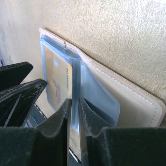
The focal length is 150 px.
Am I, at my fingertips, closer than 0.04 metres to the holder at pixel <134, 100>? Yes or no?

no

